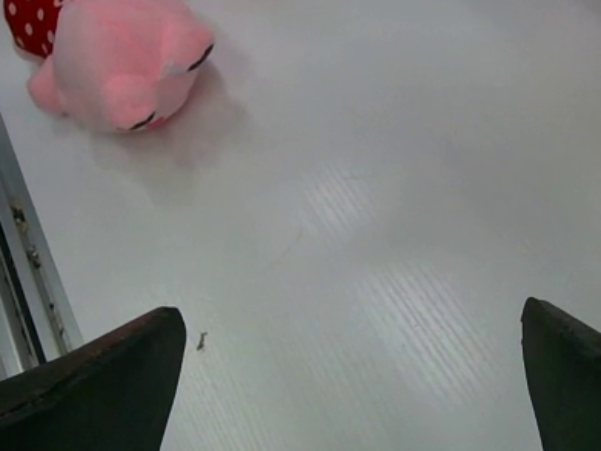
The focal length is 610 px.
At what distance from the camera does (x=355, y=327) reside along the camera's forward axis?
0.372 metres

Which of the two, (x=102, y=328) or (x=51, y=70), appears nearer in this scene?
(x=102, y=328)

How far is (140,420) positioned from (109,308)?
31.6 cm

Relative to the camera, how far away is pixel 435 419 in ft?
1.101

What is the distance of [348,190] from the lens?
1.366ft

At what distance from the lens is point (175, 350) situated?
147 millimetres

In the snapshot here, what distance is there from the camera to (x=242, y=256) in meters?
0.415

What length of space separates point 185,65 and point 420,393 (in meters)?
0.261

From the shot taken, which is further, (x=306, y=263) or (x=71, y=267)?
(x=71, y=267)

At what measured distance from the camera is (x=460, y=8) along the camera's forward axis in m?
0.462

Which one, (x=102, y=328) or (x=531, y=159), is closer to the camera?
(x=531, y=159)

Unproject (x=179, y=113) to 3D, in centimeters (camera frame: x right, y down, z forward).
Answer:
(-9.2, -8.6, 48.5)

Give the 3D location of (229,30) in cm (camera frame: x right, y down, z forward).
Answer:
(-5.7, -16.0, 51.1)

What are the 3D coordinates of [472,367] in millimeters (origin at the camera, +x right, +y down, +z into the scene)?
(100, 82, 343)

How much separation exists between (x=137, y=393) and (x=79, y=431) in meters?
0.023

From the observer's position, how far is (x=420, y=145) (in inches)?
16.40

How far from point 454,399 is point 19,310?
0.307 metres

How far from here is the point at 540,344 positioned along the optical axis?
0.411ft

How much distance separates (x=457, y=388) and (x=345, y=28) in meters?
0.291

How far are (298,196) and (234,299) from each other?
8.3 centimetres

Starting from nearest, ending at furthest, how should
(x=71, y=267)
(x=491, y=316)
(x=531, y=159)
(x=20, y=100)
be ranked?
(x=491, y=316)
(x=531, y=159)
(x=71, y=267)
(x=20, y=100)

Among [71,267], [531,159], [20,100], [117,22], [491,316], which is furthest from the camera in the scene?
[20,100]

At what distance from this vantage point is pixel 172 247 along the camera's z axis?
1.421 ft
